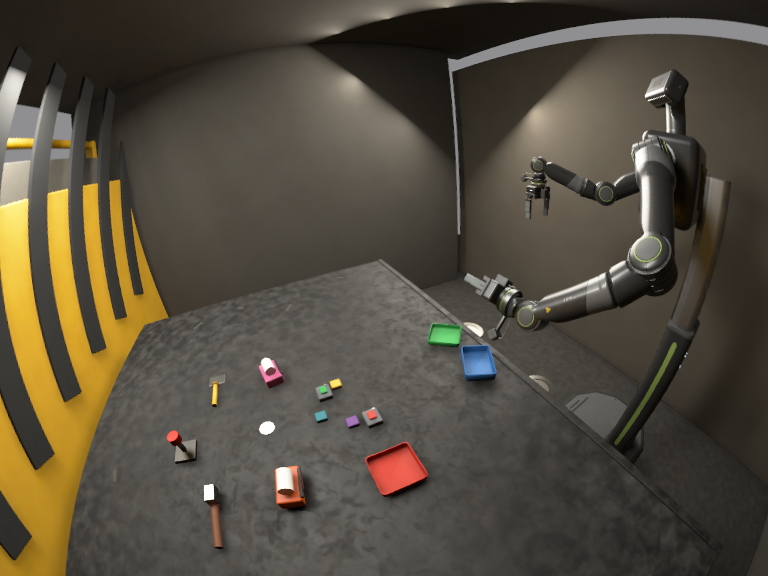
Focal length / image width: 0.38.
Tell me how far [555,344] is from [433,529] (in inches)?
77.05

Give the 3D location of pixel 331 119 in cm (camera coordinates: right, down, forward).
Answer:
(-40.5, -129.9, 195.6)

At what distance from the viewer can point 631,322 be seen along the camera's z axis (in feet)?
4.657

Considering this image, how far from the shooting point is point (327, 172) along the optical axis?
2.121 meters

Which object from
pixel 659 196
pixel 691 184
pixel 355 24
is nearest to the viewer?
pixel 659 196

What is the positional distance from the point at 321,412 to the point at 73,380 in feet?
3.704

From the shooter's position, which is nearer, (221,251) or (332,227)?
(221,251)

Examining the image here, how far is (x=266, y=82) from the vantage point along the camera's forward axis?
1.640 m

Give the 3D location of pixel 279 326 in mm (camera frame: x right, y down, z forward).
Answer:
(-418, 154, 1105)

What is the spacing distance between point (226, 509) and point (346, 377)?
0.504m

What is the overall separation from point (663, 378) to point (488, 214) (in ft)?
7.103

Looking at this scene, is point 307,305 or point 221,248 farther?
point 221,248

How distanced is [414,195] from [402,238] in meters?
0.408

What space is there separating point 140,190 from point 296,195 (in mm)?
1269

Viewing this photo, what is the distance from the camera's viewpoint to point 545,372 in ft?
5.597

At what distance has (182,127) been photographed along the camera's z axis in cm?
151.8

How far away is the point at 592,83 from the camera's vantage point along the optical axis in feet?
3.804

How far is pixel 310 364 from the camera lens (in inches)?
35.02

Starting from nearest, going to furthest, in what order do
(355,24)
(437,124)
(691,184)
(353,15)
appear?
(691,184) < (353,15) < (355,24) < (437,124)

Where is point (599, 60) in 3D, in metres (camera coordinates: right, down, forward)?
(1.319, -1.393, 1.028)

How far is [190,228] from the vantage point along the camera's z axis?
183.8cm

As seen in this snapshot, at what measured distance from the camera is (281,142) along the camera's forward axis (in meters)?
1.885

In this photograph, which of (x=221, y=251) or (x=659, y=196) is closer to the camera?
(x=659, y=196)
